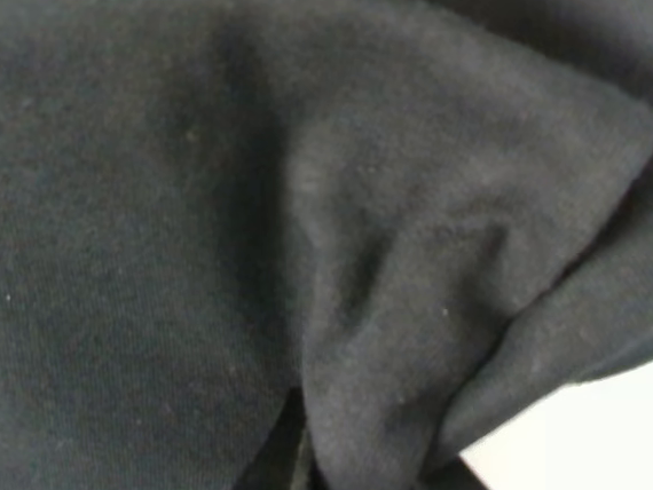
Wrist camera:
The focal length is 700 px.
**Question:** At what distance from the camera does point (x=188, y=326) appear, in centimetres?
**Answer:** Looks like 12.6 centimetres.

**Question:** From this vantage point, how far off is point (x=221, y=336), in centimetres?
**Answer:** Looks like 12.6 centimetres.

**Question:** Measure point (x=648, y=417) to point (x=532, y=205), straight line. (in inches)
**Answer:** The distance is about 2.5 inches.

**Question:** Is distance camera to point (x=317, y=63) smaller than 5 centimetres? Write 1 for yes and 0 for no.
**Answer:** 0

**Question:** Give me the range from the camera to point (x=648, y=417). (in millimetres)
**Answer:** Roughly 140 millimetres.

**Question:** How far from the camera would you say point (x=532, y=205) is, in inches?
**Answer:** Its depth is about 4.2 inches.

